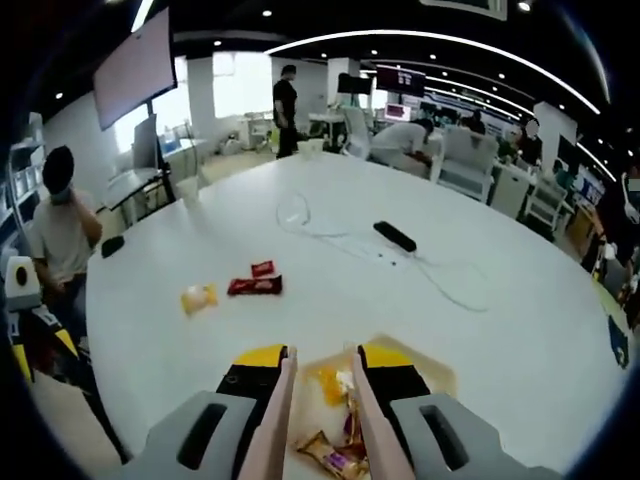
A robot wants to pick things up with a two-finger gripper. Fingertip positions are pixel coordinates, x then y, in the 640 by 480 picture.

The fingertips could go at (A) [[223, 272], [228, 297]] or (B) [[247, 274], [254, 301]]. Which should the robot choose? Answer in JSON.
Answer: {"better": "B", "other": "slips"}

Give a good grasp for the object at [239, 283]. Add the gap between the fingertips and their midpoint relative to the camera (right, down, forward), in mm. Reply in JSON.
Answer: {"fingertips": [[259, 276], [264, 301]], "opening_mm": 57, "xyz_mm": [-105, 68, 346]}

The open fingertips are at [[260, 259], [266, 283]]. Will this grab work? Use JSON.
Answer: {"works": false, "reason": "blocked"}

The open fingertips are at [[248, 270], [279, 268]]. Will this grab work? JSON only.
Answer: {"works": true}

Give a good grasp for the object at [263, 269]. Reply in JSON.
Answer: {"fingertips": [[244, 274], [280, 266]]}

